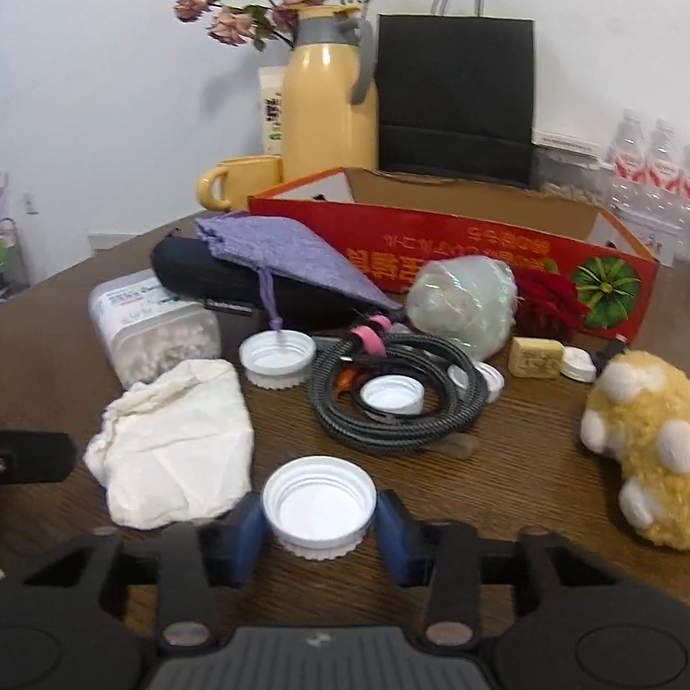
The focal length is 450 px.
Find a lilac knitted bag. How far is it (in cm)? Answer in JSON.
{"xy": [230, 239], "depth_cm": 23.2}
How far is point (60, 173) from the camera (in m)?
1.143
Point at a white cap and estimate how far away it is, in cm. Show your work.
Position in the image: (317, 502)
Endpoints: (319, 456), (319, 559)
Span in pixels = 559 - 456 = 103 px
Actual span ~ 3.6 cm
Depth = focal length * actual span / span in pixels = 450 * 3.6 / 103 = 15.7 cm
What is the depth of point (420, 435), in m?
0.187
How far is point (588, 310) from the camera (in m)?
0.256
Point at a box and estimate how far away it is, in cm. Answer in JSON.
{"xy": [387, 223], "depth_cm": 30.8}
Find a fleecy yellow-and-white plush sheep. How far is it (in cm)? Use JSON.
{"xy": [678, 442], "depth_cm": 12.2}
